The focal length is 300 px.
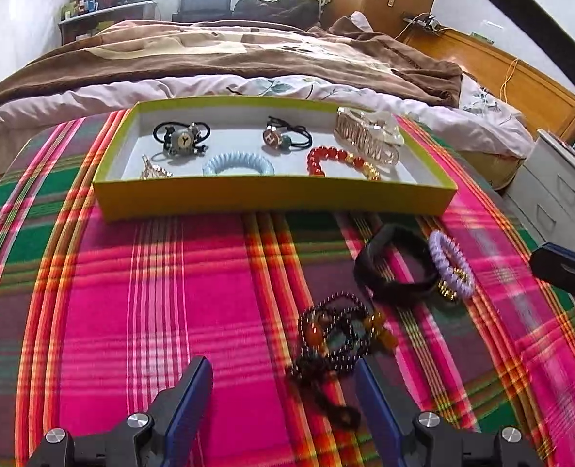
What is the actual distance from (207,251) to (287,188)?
6.5 centimetres

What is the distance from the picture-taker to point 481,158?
836 mm

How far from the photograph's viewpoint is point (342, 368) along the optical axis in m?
0.13

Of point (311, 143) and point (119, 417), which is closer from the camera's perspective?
point (119, 417)

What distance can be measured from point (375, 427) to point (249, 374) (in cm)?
6.6

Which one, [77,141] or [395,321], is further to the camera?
[77,141]

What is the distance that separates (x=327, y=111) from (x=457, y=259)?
0.679 ft

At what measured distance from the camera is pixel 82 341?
0.12 m

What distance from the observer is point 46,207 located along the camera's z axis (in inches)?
7.17

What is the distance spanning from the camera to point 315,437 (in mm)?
108

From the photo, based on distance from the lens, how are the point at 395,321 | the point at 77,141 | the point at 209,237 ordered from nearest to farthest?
the point at 395,321 → the point at 209,237 → the point at 77,141

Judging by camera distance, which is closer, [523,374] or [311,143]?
[523,374]

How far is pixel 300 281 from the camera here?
0.560ft

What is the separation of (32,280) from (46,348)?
0.05 meters

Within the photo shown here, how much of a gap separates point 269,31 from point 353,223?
1.73 metres

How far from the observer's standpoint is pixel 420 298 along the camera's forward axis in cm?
16.6

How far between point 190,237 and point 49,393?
125mm

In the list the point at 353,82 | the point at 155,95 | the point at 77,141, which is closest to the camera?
the point at 77,141

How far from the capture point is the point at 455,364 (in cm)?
14.5

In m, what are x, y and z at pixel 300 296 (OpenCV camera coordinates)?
(0.007, 0.035, 0.163)

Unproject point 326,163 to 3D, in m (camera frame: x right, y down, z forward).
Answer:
(0.035, -0.065, 0.266)

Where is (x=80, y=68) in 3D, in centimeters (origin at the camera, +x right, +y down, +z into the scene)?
(-53.0, -46.6, 55.7)

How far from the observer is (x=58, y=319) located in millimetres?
124
